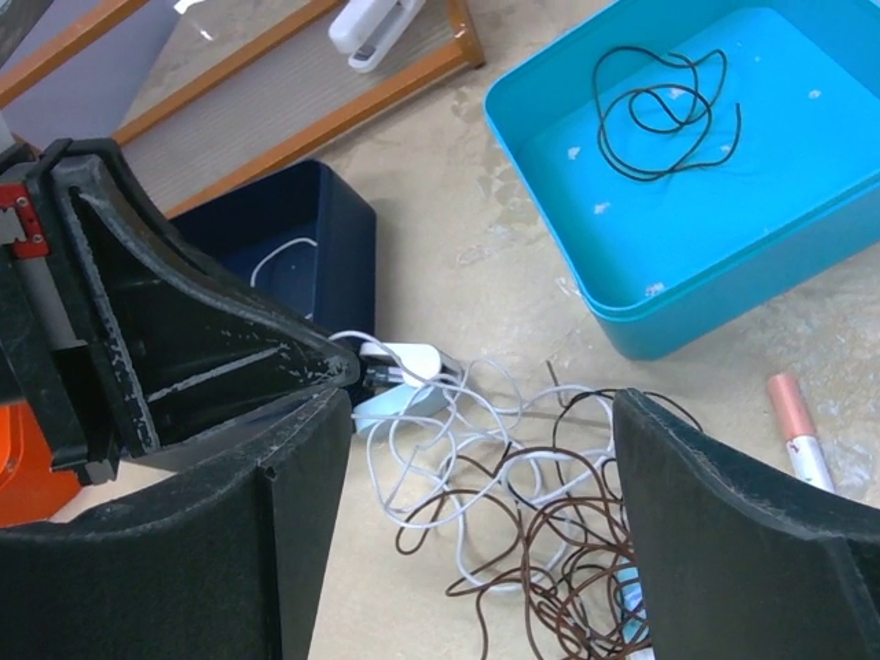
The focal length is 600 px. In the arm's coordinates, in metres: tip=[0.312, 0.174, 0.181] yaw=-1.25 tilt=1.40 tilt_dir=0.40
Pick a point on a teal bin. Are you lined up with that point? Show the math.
Teal bin: pixel (850, 106)
Going straight down, the gripper lands at: (637, 520)
Gap right in the image ≈ 0.141 m
Gap up in the image ≈ 0.202 m
Image right, in the arm's axes = (cos(yaw), sin(yaw)) = (cos(-1.25), sin(-1.25)) = (0.315, -0.949)
Image up, in the arm's axes = (-sin(yaw), cos(yaw)) = (0.949, 0.315)
Move = gap right × image right + gap up × image up = 0.141 × (0.315, -0.949) + 0.202 × (0.949, 0.315) = (0.236, -0.070) m
New position = tip + move = (0.312, 0.174) + (0.236, -0.070) = (0.548, 0.104) m
Length of the move = √(0.236² + (-0.070)²) = 0.246 m
Lined up (within 0.02 m)? 0.246 ≥ 0.02, so no
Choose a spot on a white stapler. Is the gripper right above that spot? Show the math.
White stapler: pixel (409, 398)
Going straight down, the gripper lands at: (637, 520)
Gap right in the image ≈ -0.115 m
Gap up in the image ≈ 0.072 m
Image right, in the arm's axes = (cos(yaw), sin(yaw)) = (cos(-1.25), sin(-1.25)) = (0.315, -0.949)
Image up, in the arm's axes = (-sin(yaw), cos(yaw)) = (0.949, 0.315)
Move = gap right × image right + gap up × image up = -0.115 × (0.315, -0.949) + 0.072 × (0.949, 0.315) = (0.032, 0.132) m
New position = tip + move = (0.312, 0.174) + (0.032, 0.132) = (0.344, 0.306) m
Length of the move = √(0.032² + 0.132²) = 0.136 m
Lined up (within 0.02 m)? 0.136 ≥ 0.02, so no
